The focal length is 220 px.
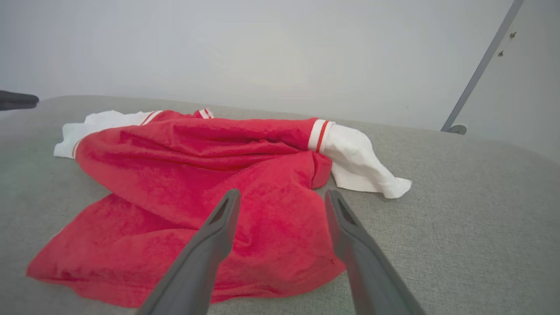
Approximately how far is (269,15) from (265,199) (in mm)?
411

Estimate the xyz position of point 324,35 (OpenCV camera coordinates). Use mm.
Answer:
(92, -251, 445)

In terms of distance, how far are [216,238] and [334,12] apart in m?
0.478

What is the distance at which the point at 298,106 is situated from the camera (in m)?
0.558

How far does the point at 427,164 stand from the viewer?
28.8 centimetres

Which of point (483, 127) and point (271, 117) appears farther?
point (483, 127)

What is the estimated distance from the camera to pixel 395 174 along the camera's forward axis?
10.65 inches

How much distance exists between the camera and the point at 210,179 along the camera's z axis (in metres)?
0.240

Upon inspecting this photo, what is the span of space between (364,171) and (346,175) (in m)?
0.022

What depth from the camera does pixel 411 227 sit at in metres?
0.217

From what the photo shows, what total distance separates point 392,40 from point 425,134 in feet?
0.709

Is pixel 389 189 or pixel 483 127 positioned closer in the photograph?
pixel 389 189

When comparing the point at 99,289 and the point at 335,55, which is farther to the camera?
the point at 335,55

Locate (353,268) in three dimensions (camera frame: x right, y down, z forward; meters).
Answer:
(0.025, 0.037, 0.072)

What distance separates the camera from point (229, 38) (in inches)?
19.18

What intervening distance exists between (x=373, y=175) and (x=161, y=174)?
23.2cm

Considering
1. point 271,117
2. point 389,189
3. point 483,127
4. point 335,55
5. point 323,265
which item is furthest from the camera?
point 483,127

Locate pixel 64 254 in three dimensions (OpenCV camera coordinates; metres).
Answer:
(-0.186, 0.085, 0.178)

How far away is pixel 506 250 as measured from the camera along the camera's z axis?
8.00 inches

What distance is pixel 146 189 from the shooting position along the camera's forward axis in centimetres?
22.4

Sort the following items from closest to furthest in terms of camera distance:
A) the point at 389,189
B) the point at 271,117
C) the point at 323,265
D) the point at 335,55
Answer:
the point at 323,265 < the point at 389,189 < the point at 271,117 < the point at 335,55

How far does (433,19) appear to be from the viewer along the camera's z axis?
1.290 ft

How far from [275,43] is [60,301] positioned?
1.685ft
